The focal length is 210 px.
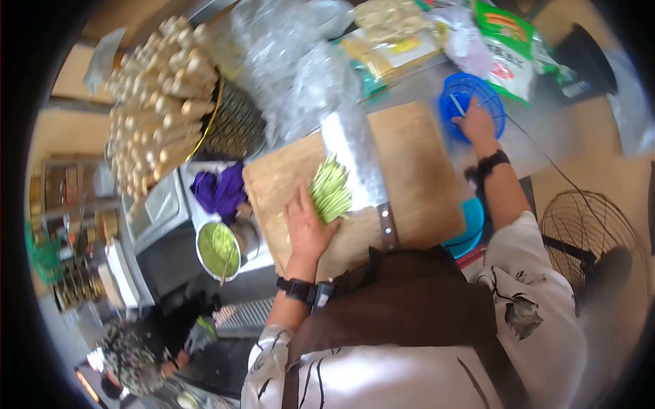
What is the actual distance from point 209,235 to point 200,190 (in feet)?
0.440

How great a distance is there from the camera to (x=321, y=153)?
0.468m

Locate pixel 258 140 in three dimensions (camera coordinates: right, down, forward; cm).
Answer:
(-21.5, -15.8, 45.8)

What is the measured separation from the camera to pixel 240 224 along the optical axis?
54.7cm

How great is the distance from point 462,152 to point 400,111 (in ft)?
0.597

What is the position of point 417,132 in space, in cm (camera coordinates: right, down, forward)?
(15.6, -16.7, 43.9)

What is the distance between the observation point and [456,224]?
18.30 inches

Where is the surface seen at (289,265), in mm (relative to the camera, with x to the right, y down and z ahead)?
(-109, 110, 375)

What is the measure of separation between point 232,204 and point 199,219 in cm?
17.1

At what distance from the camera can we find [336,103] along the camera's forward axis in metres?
0.432

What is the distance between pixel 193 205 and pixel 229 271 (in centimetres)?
24.8

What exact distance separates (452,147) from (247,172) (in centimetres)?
51.5

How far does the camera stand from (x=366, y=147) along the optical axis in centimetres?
45.7

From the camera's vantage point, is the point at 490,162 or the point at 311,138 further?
the point at 311,138

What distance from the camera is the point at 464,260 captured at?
2.952 ft

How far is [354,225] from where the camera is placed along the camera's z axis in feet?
1.557

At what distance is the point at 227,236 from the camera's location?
0.494 meters

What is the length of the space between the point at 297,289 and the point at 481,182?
0.397 metres

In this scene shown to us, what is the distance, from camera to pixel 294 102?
41.3 cm
